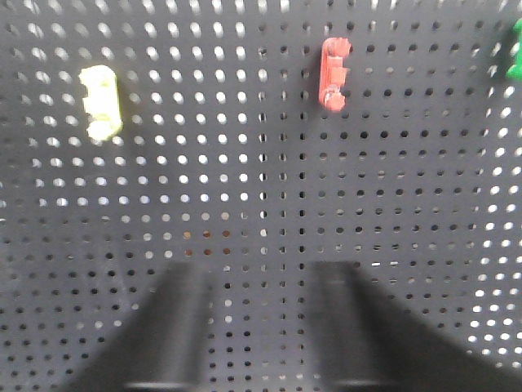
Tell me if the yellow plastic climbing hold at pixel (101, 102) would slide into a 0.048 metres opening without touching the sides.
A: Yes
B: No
A
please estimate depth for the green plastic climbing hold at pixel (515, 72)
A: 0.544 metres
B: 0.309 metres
B
